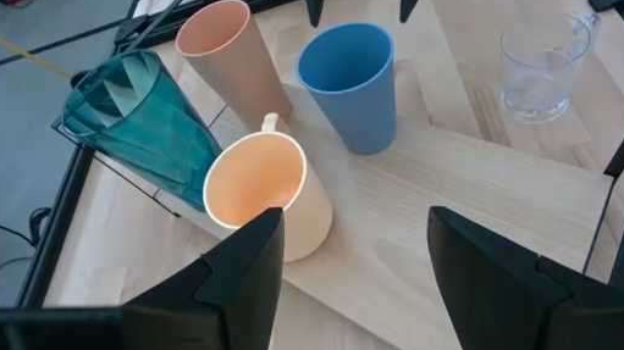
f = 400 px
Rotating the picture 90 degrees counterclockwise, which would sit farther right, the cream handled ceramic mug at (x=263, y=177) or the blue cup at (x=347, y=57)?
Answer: the cream handled ceramic mug
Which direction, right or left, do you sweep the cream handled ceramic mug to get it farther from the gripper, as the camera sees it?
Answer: left
